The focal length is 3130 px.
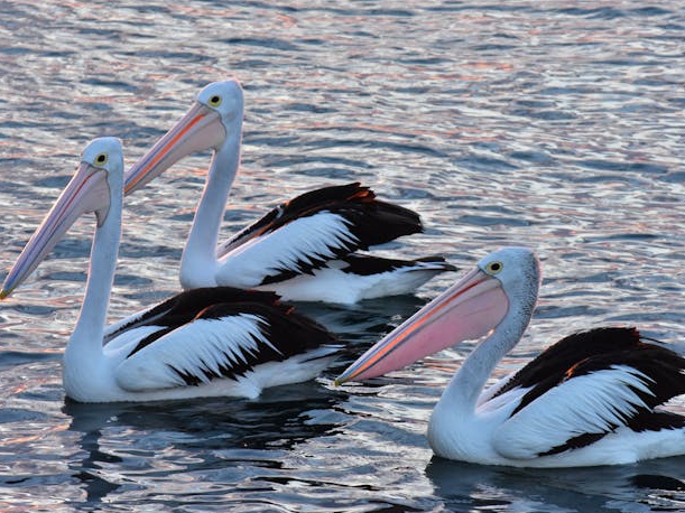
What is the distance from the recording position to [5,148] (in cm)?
2128

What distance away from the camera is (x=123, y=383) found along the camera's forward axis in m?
13.4

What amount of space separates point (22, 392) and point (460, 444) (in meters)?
2.36

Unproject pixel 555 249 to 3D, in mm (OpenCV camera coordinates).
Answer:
(1187, -41, 17432)

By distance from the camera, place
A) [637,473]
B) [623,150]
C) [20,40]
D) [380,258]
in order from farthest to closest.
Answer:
[20,40]
[623,150]
[380,258]
[637,473]

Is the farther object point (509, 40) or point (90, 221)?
point (509, 40)

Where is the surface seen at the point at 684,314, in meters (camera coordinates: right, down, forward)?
(1.67, 0.28, 15.25)

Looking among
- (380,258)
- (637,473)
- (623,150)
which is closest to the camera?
(637,473)

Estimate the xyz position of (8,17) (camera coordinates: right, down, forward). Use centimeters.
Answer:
(-302, -216, 2823)

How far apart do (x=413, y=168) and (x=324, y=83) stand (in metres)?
4.24

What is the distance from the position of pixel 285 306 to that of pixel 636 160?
719 centimetres

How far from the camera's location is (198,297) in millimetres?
13690

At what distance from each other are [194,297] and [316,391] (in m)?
0.70

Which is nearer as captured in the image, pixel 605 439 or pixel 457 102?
pixel 605 439

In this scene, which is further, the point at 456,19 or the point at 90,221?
the point at 456,19

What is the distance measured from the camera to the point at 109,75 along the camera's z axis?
24974 millimetres

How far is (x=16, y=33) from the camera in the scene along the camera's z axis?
2726cm

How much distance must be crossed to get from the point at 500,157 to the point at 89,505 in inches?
391

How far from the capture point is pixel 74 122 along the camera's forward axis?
22.6 meters

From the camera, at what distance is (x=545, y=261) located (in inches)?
670

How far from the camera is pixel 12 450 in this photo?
1240 centimetres

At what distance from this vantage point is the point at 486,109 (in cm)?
2320

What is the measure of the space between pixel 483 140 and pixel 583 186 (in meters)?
2.09
